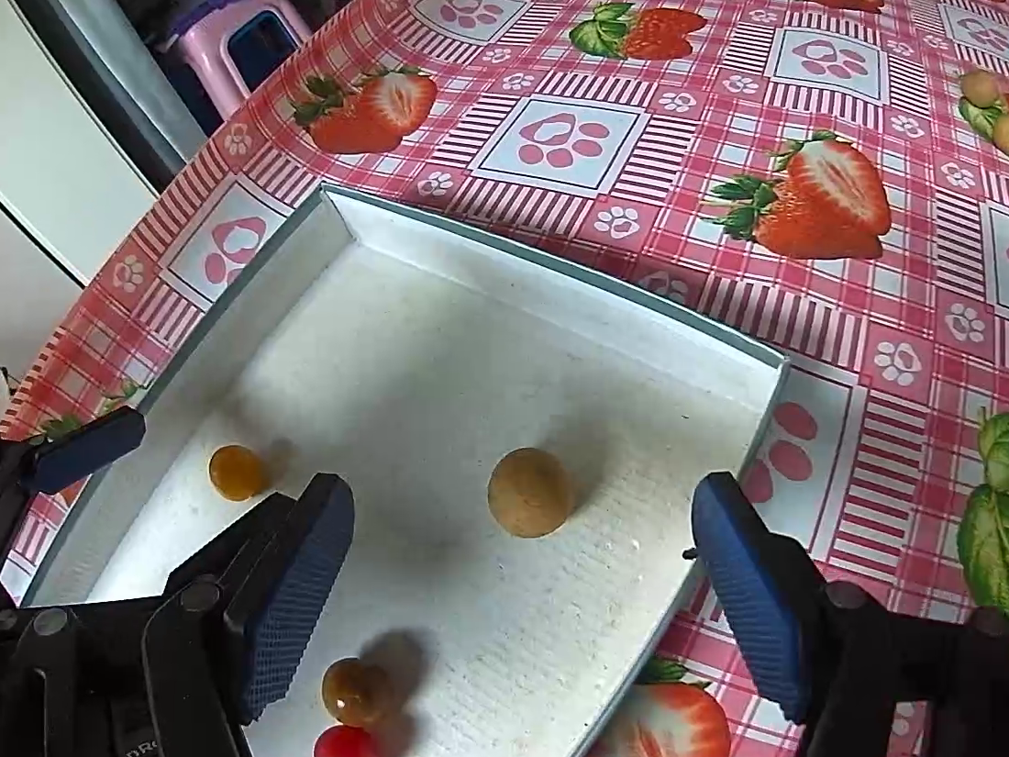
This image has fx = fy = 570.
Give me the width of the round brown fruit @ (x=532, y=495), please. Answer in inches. 1.0 in
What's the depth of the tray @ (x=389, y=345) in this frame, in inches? 8.9 in
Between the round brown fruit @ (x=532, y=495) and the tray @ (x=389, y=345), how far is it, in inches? 3.9 in
